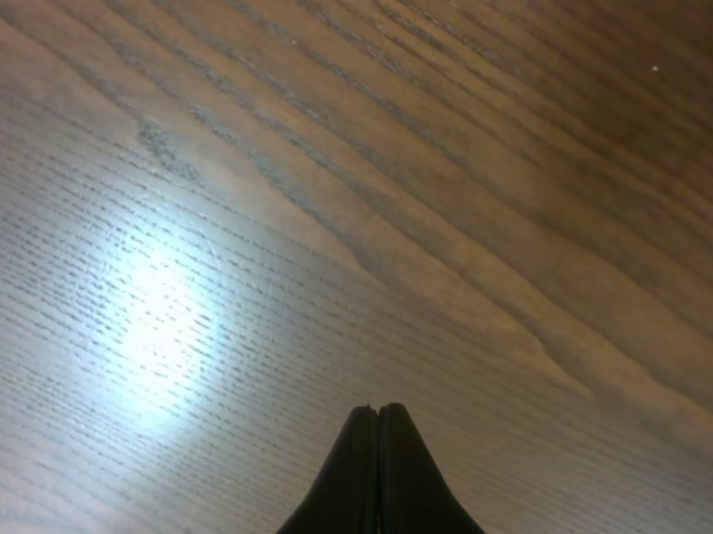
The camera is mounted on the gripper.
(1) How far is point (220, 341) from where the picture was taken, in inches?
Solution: 8.0 inches.
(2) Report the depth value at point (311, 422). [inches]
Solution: 8.3 inches.
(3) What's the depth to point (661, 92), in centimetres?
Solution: 16.4 centimetres.
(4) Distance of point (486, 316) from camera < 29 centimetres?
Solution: Yes.
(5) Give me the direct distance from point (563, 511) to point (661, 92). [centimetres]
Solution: 18.1 centimetres.
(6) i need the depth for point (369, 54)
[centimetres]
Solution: 16.7 centimetres.
